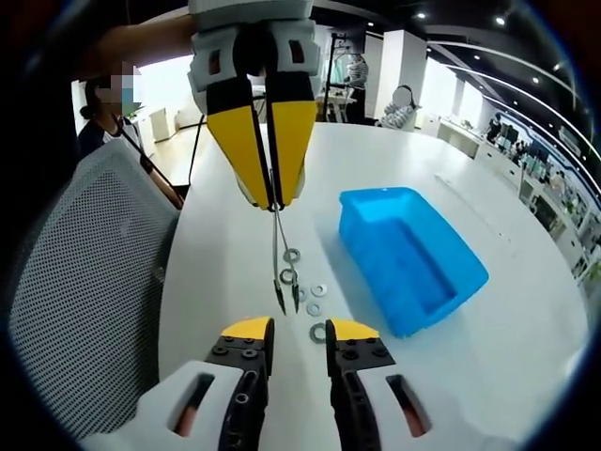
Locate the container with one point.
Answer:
(412, 255)

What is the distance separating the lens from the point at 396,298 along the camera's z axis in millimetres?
147

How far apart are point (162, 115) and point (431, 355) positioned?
4.33 m

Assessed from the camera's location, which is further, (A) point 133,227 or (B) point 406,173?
(B) point 406,173

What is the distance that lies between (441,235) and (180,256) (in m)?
0.32

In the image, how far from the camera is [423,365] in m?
0.13

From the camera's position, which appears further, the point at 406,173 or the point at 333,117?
the point at 333,117

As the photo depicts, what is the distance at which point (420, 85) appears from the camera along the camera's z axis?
292.9 centimetres

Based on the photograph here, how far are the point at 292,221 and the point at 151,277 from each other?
0.20m

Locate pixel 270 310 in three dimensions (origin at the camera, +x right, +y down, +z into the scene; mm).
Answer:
(-28, 74, 170)

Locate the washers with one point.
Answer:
[319, 290]

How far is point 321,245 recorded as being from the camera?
0.764ft

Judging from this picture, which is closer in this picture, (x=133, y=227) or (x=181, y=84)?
(x=133, y=227)

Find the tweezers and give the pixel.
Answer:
(276, 252)

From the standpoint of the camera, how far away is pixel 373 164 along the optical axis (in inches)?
16.56

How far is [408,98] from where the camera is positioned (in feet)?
5.23

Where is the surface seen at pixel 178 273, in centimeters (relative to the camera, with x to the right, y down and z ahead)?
(-13.7, 4.9, 18.7)

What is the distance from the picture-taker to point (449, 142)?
232.5 cm

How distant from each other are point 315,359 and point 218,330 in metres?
0.09

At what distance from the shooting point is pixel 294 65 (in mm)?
77
